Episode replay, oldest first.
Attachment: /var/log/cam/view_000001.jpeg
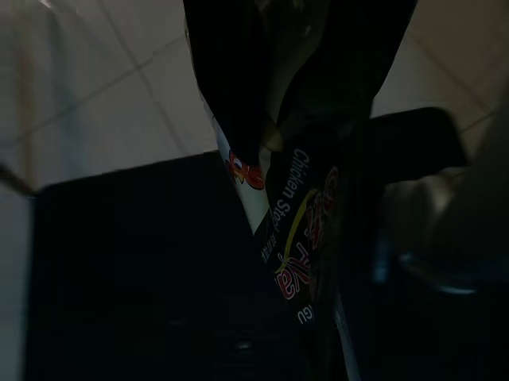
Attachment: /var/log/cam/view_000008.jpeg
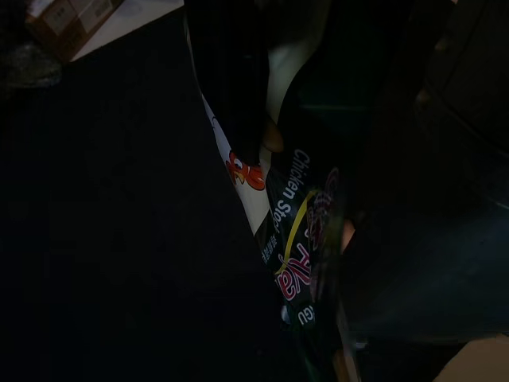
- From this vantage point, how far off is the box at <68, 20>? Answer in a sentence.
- By my estimate, the box at <68, 20> is 53.7 centimetres from the camera.
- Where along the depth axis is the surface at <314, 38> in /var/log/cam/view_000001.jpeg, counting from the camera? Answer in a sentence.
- The depth of the surface at <314, 38> in /var/log/cam/view_000001.jpeg is 8.2 centimetres.
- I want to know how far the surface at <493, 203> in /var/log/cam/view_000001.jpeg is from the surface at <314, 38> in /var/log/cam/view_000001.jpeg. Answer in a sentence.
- The surface at <493, 203> in /var/log/cam/view_000001.jpeg and the surface at <314, 38> in /var/log/cam/view_000001.jpeg are 21.2 centimetres apart.
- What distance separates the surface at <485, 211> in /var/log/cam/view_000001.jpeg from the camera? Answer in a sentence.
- The scene depth at the surface at <485, 211> in /var/log/cam/view_000001.jpeg is 23.0 centimetres.
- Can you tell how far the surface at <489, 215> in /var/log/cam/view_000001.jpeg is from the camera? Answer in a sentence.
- The surface at <489, 215> in /var/log/cam/view_000001.jpeg appears at a camera distance of 22.8 centimetres.
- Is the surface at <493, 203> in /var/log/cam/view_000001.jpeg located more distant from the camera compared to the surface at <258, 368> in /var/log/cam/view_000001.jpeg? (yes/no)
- No.
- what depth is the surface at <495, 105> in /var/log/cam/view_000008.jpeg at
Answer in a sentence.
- The camera sees the surface at <495, 105> in /var/log/cam/view_000008.jpeg at a depth of 10.9 centimetres.
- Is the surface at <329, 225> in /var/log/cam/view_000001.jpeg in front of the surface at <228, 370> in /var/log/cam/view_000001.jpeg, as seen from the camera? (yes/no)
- Yes.
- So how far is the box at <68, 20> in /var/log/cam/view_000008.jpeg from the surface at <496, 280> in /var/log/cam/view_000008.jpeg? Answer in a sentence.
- The real-world distance between the box at <68, 20> in /var/log/cam/view_000008.jpeg and the surface at <496, 280> in /var/log/cam/view_000008.jpeg is approximately 65.8 centimetres.
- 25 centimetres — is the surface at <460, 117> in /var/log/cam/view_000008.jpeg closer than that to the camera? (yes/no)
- Yes.
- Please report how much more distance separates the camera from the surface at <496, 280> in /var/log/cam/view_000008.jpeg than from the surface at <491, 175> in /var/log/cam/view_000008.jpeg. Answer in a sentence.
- The distance from the camera to the surface at <496, 280> in /var/log/cam/view_000008.jpeg exceeds that to the surface at <491, 175> in /var/log/cam/view_000008.jpeg by 2.5 centimetres.
